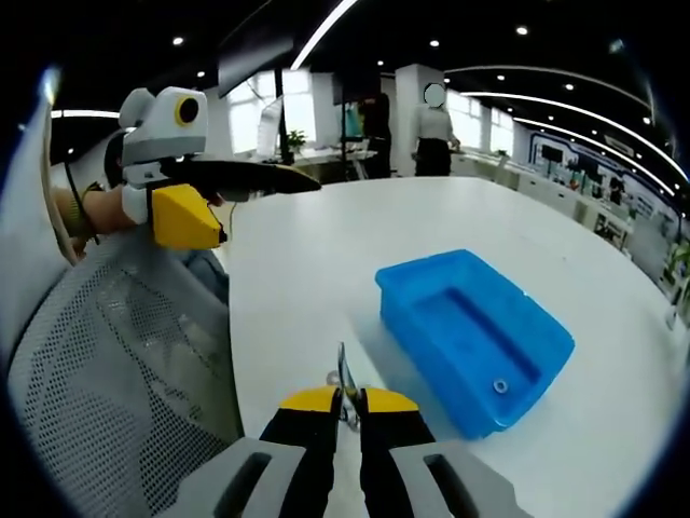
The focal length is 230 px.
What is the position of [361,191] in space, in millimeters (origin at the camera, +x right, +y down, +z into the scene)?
(42, -257, 653)

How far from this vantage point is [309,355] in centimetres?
19.6

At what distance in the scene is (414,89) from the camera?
108.43 inches

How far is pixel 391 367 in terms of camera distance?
0.18m

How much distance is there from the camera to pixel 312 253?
349 millimetres

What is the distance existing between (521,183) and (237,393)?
2.94 meters

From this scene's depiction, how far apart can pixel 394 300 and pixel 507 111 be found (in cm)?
706.2

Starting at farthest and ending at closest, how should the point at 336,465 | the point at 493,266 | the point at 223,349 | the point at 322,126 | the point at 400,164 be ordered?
the point at 400,164
the point at 322,126
the point at 493,266
the point at 223,349
the point at 336,465

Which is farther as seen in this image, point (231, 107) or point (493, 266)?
point (231, 107)

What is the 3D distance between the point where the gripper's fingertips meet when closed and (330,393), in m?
0.04

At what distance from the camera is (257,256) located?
1.153 ft

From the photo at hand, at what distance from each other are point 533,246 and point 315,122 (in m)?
4.38

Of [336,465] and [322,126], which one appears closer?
[336,465]

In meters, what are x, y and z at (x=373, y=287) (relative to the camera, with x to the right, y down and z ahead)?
(0.031, 0.013, 0.274)

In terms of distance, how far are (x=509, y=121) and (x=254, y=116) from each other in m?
6.21

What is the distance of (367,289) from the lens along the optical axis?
27.1 centimetres

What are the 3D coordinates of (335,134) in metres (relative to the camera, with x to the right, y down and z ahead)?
(-0.234, -2.755, 3.785)

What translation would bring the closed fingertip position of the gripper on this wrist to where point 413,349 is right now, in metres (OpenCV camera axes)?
(0.050, -0.002, 0.050)

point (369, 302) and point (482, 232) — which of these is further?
point (482, 232)

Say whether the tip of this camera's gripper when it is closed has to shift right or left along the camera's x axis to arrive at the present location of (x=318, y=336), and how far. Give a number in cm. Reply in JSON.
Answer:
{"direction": "left", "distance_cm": 3.2}

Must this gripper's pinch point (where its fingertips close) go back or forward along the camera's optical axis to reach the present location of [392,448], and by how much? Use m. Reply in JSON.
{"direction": "back", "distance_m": 0.073}

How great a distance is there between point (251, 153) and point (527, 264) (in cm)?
432.2

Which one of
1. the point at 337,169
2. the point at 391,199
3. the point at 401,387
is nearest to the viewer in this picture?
the point at 401,387

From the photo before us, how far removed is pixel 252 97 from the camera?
284.4cm

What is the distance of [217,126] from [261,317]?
4.39 metres

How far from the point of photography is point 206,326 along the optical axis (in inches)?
8.12

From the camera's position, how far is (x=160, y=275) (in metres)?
0.17
